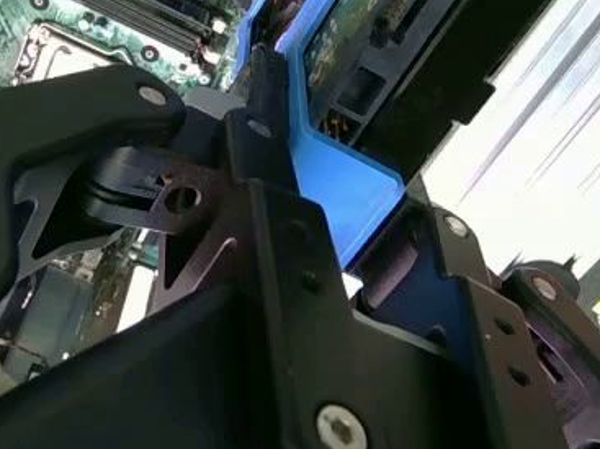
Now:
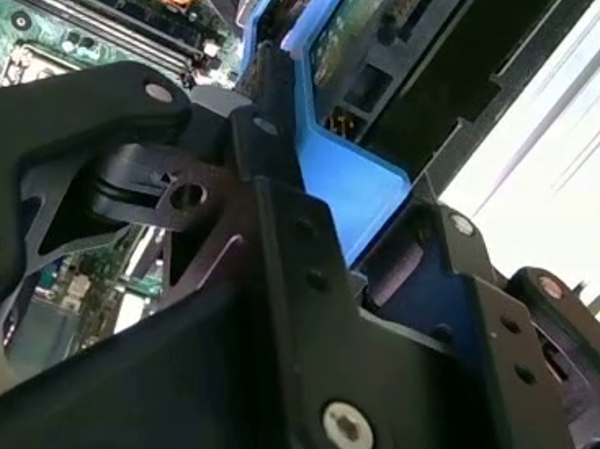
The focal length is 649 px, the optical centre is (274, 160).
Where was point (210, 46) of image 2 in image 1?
[218, 23]
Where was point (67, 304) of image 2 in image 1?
[81, 274]
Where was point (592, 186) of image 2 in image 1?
[582, 161]
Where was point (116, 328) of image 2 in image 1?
[128, 297]
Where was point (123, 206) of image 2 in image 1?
on the gripper
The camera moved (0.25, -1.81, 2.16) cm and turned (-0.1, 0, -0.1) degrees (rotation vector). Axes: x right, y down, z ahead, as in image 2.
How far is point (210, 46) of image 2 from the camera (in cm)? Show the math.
In image 1: (218, 23)
Lens distortion: small
Corrected for the turn = (218, 23) rotated by (0.1, 0, 0.1) degrees = (218, 22)
Parallax in y = 22 - 46 = -24 px
Pixels from centre = 22 - 160 = -138 px
Depth = (focal length * move down - pixels from centre * move ahead) / parallax = (649 * (-1.81) - (-138) * 2.16) / (-24) = (-1174.69 - (-298.08)) / (-24) = -876.61 / (-24) = 36.5 cm
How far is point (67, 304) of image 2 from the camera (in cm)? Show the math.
In image 1: (81, 274)
Lens distortion: small
Corrected for the turn = (81, 274) rotated by (0.1, 0, 0.1) degrees = (81, 272)
Parallax in y = 272 - 304 = -32 px
Pixels from centre = 272 - 160 = 112 px
Depth = (focal length * move down - pixels from centre * move ahead) / parallax = (649 * (-1.81) - 112 * 2.16) / (-32) = (-1174.69 - 241.92) / (-32) = -1416.61 / (-32) = 44.3 cm
